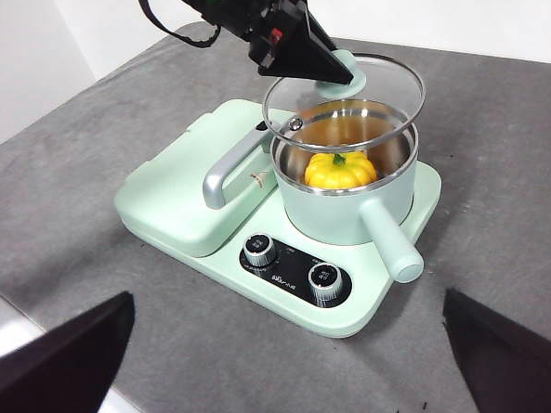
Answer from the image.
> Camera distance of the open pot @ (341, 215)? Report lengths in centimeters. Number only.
42.2
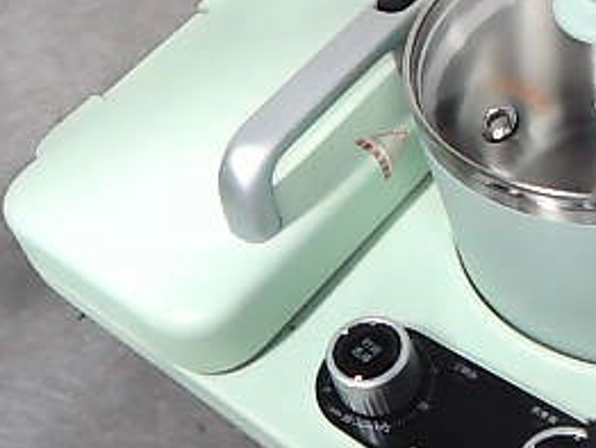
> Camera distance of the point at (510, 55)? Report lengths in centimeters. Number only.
38.7
